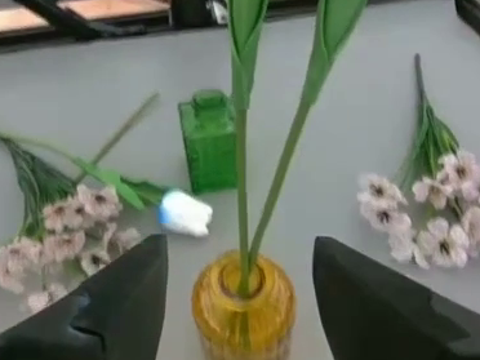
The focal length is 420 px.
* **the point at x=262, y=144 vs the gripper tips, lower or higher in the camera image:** higher
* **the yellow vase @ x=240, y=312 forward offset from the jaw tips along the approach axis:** 3.2in
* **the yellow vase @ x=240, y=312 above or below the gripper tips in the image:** below
